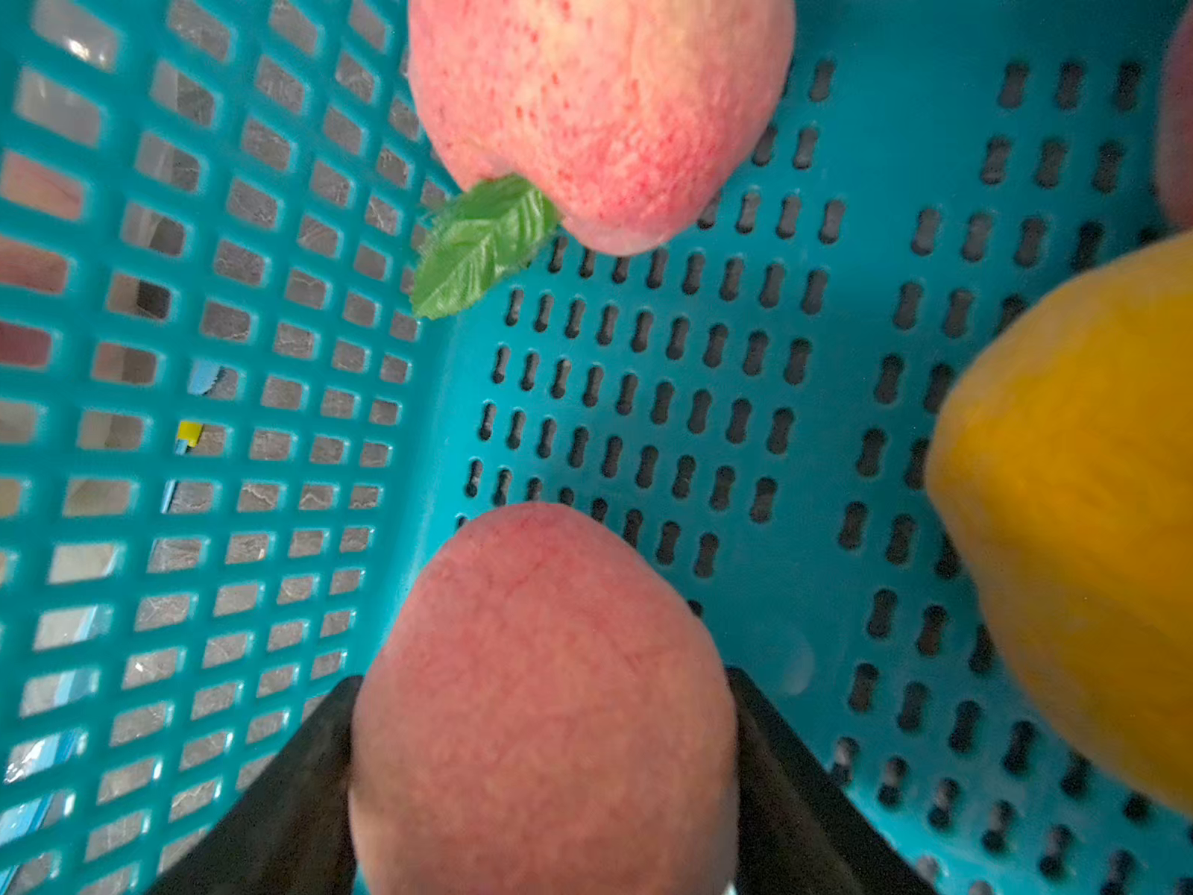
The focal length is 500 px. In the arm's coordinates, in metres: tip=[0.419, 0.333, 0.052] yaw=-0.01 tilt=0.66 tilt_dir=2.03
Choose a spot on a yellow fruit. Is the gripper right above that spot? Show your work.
Yellow fruit: pixel (1112, 505)
Where the gripper would land: (543, 719)
Offset right in the picture ≈ 0.075 m
Offset up in the picture ≈ 0.039 m
Picture right, in the arm's axes = (cos(yaw), sin(yaw)) = (cos(-0.01), sin(-0.01)) = (1.000, -0.010)
Picture up, in the arm's axes = (-sin(yaw), cos(yaw)) = (0.010, 1.000)
Move = offset right × picture right + offset up × picture up = 0.075 × (1.000, -0.010) + 0.039 × (0.010, 1.000) = (0.075, 0.038) m
New position = tip + move = (0.419, 0.333) + (0.075, 0.038) = (0.494, 0.371) m
Distance to move = √(0.075² + 0.038²) = 0.084 m
Lined up (within 0.02 m)? 0.084 ≥ 0.02, so no
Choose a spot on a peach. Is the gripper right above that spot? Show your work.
Peach: pixel (537, 620)
Where the gripper would land: (543, 719)
Offset right in the picture ≈ 0.007 m
Offset up in the picture ≈ 0.022 m
Picture right, in the arm's axes = (cos(yaw), sin(yaw)) = (cos(-0.01), sin(-0.01)) = (1.000, -0.010)
Picture up, in the arm's axes = (-sin(yaw), cos(yaw)) = (0.010, 1.000)
Move = offset right × picture right + offset up × picture up = 0.007 × (1.000, -0.010) + 0.022 × (0.010, 1.000) = (0.007, 0.022) m
New position = tip + move = (0.419, 0.333) + (0.007, 0.022) = (0.426, 0.355) m
Distance to move = √(0.007² + 0.022²) = 0.023 m
Lined up (within 0.02 m)? 0.023 ≥ 0.02, so no
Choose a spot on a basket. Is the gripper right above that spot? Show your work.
Basket: pixel (608, 389)
Where the gripper would land: (543, 719)
Offset right in the picture ≈ 0.006 m
Offset up in the picture ≈ 0.065 m
Picture right, in the arm's axes = (cos(yaw), sin(yaw)) = (cos(-0.01), sin(-0.01)) = (1.000, -0.010)
Picture up, in the arm's axes = (-sin(yaw), cos(yaw)) = (0.010, 1.000)
Move = offset right × picture right + offset up × picture up = 0.006 × (1.000, -0.010) + 0.065 × (0.010, 1.000) = (0.007, 0.065) m
New position = tip + move = (0.419, 0.333) + (0.007, 0.065) = (0.426, 0.398) m
Distance to move = √(0.007² + 0.065²) = 0.065 m
Lined up (within 0.02 m)? 0.065 ≥ 0.02, so no
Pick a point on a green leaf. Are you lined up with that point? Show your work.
Green leaf: pixel (485, 240)
Where the gripper would land: (543, 719)
Offset right in the picture ≈ -0.017 m
Offset up in the picture ≈ 0.094 m
Picture right, in the arm's axes = (cos(yaw), sin(yaw)) = (cos(-0.01), sin(-0.01)) = (1.000, -0.010)
Picture up, in the arm's axes = (-sin(yaw), cos(yaw)) = (0.010, 1.000)
Move = offset right × picture right + offset up × picture up = -0.017 × (1.000, -0.010) + 0.094 × (0.010, 1.000) = (-0.016, 0.094) m
New position = tip + move = (0.419, 0.333) + (-0.016, 0.094) = (0.403, 0.427) m
Distance to move = √((-0.016)² + 0.094²) = 0.095 m
Lined up (within 0.02 m)? 0.095 ≥ 0.02, so no
